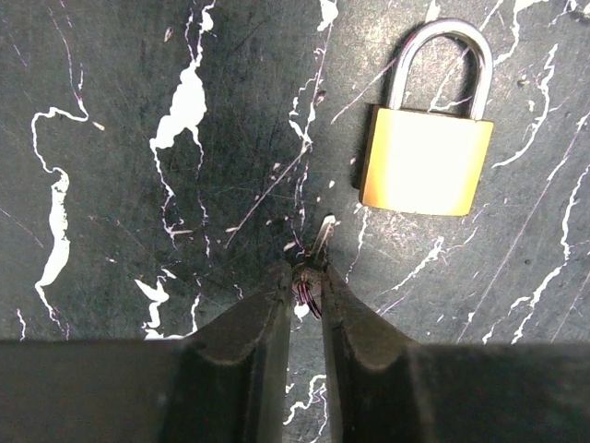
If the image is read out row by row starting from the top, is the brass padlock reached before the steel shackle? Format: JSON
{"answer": "no"}
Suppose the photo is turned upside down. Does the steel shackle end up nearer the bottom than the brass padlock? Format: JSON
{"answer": "yes"}
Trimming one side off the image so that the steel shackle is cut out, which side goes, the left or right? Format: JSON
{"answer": "right"}
